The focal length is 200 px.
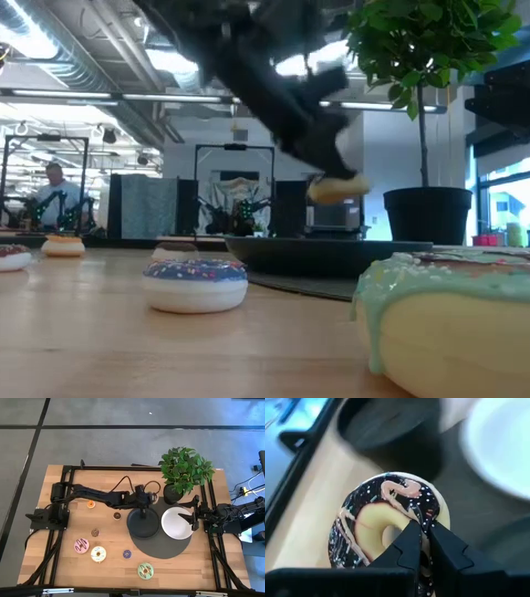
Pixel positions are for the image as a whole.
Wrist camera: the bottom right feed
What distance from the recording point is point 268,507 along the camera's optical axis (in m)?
0.314

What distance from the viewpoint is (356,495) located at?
0.426 feet

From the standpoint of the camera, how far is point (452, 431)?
0.890 ft

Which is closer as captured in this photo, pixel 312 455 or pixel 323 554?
pixel 323 554

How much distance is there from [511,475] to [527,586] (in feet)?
0.628

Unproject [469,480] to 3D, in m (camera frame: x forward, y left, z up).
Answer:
(0.228, -0.083, 0.020)

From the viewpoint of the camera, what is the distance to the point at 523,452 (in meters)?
0.213

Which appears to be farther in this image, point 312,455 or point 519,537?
point 312,455

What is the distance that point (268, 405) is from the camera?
2.870 meters

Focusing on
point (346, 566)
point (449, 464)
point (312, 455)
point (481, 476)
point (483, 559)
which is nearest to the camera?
point (483, 559)

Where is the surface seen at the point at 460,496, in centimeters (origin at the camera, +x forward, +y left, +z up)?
(22.3, -7.1, 0.1)

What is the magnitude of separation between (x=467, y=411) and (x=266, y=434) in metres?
2.828

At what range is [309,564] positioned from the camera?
256 mm

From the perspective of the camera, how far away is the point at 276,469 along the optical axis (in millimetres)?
1997

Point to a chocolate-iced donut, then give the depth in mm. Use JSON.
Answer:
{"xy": [386, 514], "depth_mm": 116}

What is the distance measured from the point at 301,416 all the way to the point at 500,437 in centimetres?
264.0

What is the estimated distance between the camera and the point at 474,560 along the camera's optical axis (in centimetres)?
6.3
